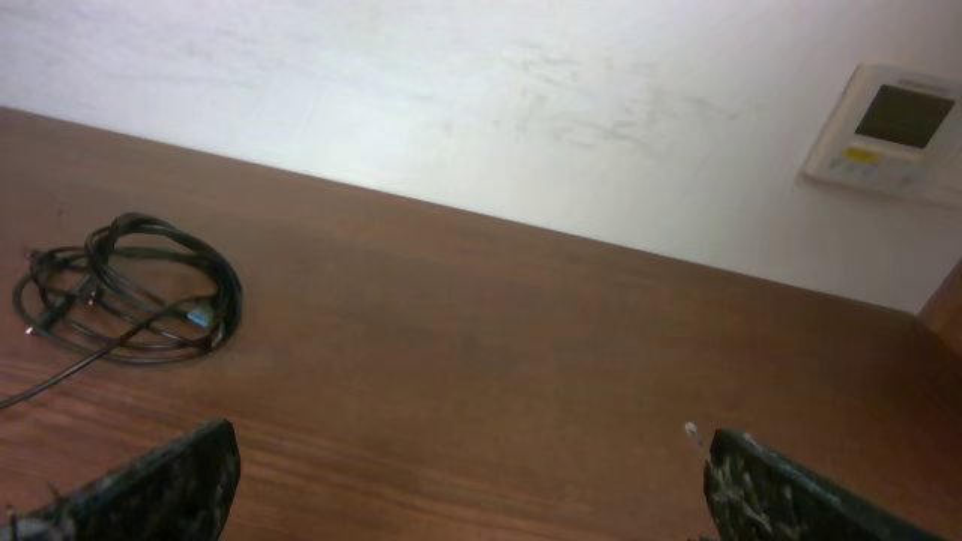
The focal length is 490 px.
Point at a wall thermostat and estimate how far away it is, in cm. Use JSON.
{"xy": [887, 149], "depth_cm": 54.0}
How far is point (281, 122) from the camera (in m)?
0.600
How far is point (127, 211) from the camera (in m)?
0.463
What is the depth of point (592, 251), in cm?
59.9
